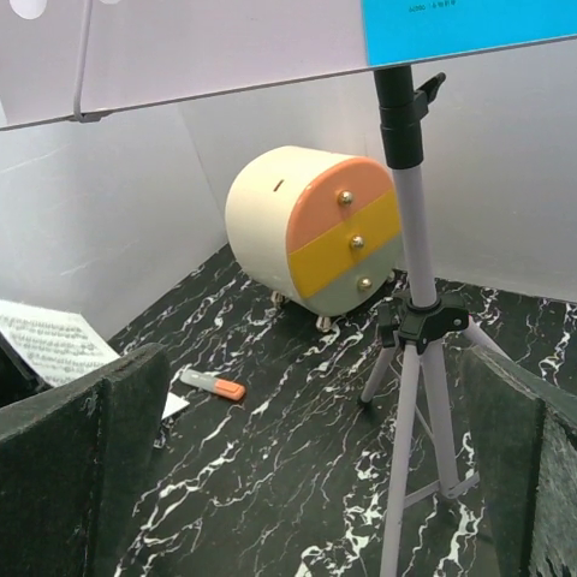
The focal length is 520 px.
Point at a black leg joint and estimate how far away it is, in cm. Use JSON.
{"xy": [411, 325], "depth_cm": 39.1}
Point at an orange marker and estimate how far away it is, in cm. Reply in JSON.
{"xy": [202, 381], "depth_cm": 79.4}
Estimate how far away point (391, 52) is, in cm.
24.2
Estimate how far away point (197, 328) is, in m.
0.922
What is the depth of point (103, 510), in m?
0.107
